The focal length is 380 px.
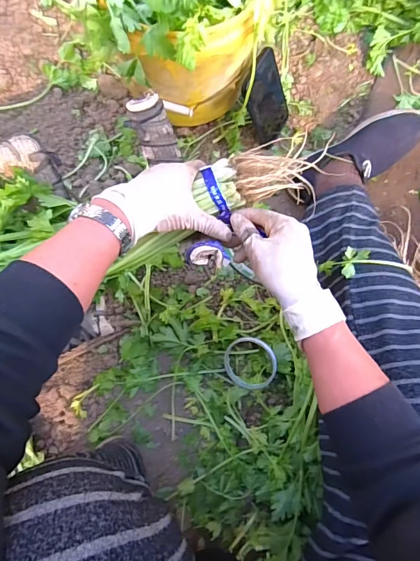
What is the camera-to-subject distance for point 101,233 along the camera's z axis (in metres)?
0.323

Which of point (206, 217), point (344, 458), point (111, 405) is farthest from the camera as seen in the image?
point (111, 405)

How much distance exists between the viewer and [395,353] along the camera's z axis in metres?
0.422

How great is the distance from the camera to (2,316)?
10.15 inches

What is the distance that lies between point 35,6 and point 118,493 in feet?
2.725

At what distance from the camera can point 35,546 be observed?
176mm

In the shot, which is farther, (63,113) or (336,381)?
(63,113)

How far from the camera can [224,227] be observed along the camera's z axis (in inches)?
16.26

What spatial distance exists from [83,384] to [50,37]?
2.031 ft

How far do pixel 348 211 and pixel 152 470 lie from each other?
509 millimetres

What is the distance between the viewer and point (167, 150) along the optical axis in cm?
45.5

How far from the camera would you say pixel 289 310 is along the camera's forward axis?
366 mm

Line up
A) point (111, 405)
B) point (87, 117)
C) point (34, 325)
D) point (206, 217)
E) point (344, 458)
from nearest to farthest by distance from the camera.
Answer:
point (34, 325), point (344, 458), point (206, 217), point (111, 405), point (87, 117)

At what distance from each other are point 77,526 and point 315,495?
1.595ft

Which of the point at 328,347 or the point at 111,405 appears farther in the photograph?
the point at 111,405

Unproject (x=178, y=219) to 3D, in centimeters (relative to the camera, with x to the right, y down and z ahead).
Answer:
(-3.2, -6.2, 38.5)

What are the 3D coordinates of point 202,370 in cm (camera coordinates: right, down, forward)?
(-1.3, 15.0, 63.1)

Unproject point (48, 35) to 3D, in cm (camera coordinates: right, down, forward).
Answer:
(-29.2, -44.4, 68.5)

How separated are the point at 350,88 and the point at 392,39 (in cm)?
10.8

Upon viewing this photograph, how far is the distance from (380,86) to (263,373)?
1.880 ft

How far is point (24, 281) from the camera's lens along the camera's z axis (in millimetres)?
279

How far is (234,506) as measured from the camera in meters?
0.595

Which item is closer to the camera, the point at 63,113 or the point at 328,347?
the point at 328,347
